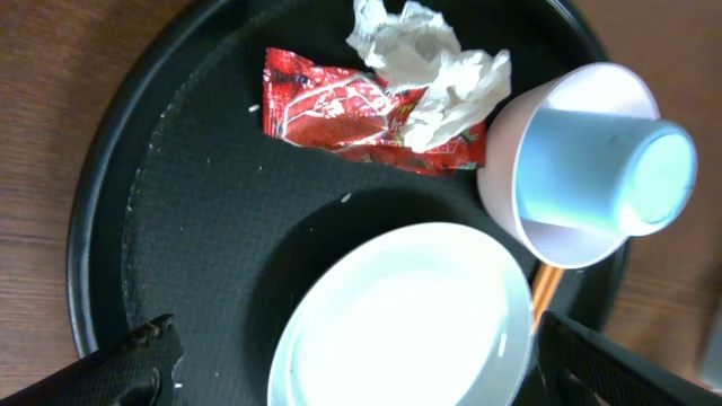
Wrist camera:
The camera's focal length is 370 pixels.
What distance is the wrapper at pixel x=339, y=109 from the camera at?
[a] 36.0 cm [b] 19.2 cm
b
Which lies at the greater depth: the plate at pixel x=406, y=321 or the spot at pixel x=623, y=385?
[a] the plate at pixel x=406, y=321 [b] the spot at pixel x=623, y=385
a
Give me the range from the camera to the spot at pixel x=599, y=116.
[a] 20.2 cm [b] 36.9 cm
a
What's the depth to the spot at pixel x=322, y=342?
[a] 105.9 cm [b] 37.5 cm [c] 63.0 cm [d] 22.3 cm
d
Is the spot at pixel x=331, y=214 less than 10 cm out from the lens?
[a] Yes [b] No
b
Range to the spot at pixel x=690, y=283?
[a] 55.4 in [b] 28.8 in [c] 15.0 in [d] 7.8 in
c
